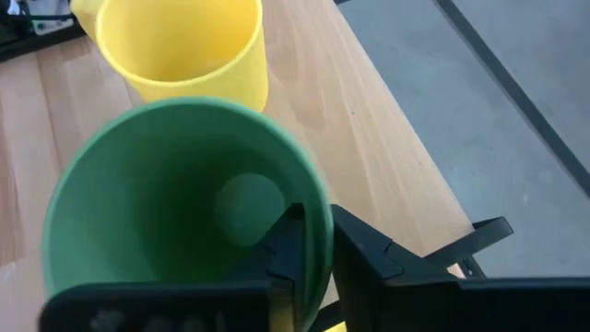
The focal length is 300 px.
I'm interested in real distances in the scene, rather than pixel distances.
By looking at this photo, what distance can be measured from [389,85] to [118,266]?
144.6cm

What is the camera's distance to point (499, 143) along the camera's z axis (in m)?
1.305

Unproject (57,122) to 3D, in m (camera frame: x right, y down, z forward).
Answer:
(-0.313, -0.056, 0.395)

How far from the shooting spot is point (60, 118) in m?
0.397

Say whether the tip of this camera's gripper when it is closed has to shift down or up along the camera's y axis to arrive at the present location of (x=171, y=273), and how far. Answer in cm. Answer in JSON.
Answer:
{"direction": "down", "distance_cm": 2.9}

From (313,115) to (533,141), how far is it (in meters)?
1.496

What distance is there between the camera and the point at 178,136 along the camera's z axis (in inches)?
4.51

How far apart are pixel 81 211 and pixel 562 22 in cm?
216.5

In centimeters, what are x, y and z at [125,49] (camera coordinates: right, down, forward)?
(-9.6, -6.6, 17.2)

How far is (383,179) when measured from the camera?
0.737 ft

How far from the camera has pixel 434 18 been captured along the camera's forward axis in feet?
5.038

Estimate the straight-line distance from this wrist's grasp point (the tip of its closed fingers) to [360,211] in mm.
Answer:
115

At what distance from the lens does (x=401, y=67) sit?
4.693ft

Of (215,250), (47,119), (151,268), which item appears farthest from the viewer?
(47,119)

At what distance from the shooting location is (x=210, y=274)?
0.143 meters

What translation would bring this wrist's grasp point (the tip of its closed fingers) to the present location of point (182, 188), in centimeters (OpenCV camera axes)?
(-6.3, -0.7, 3.3)

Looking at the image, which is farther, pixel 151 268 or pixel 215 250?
pixel 215 250

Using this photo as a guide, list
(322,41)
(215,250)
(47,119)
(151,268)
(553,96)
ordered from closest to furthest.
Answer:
(151,268) → (215,250) → (322,41) → (47,119) → (553,96)

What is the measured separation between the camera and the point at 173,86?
0.474 feet

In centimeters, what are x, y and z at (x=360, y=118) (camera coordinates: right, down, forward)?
(5.4, -3.7, 23.9)

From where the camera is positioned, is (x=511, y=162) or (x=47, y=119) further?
(x=511, y=162)

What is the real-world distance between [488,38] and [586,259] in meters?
1.070

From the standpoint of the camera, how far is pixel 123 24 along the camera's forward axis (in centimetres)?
16.9

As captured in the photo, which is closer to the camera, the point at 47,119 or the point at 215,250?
the point at 215,250

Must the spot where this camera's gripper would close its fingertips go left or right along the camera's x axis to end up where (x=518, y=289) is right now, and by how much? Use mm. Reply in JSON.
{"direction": "right", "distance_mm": 17}

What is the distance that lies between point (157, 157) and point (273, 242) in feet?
0.228

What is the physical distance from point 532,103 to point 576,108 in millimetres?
196
